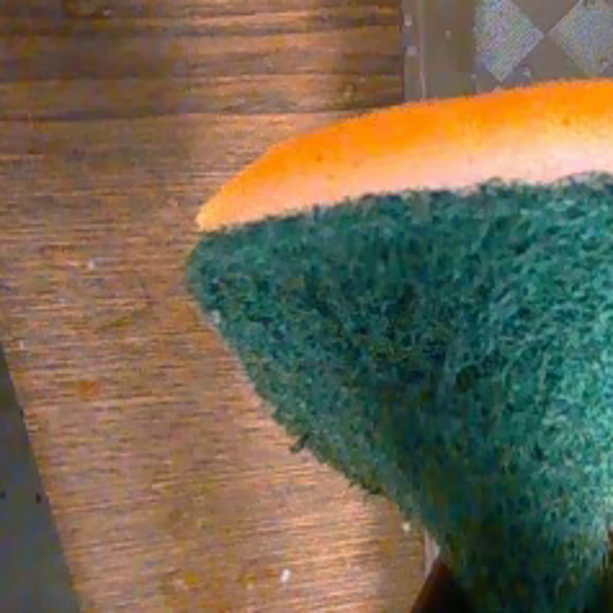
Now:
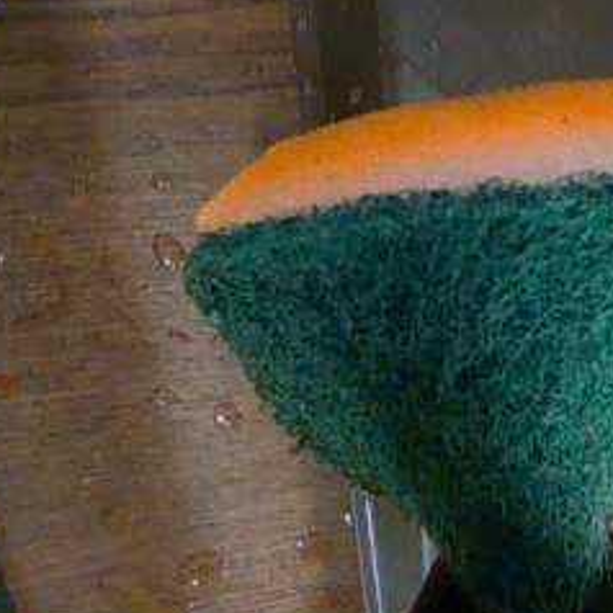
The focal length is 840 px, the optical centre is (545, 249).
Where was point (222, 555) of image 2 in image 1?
[284, 561]
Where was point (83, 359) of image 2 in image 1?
[164, 366]
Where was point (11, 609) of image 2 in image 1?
[77, 609]
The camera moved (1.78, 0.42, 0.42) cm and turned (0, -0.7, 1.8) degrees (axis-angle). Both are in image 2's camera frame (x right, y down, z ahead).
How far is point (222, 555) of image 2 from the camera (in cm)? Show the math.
Same point in image 1: (284, 561)
Lens distortion: small
Corrected for the turn = (284, 561) rotated by (0, 0.7, -1.8) degrees = (305, 568)
Shift in x = 305 − 222 = 83 px
Pixels from centre = 305 − 545 = -240 px
Depth = (focal length × move right − pixels from centre × move ahead) / shift = (840 × 1.78 − (-240) × 0.42) / 83 = (1495.2 − (-100.8)) / 83 = 1596 / 83 = 19.2 cm
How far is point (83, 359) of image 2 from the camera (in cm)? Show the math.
Same point in image 1: (164, 366)
Lens distortion: small
Corrected for the turn = (164, 366) rotated by (0, 0.7, -1.8) degrees = (180, 377)
Shift in x = 180 − 83 = 97 px
Pixels from centre = 180 − 545 = -365 px
Depth = (focal length × move right − pixels from centre × move ahead) / shift = (840 × 1.78 − (-365) × 0.42) / 97 = (1495.2 − (-153.3)) / 97 = 1648.5 / 97 = 17.0 cm
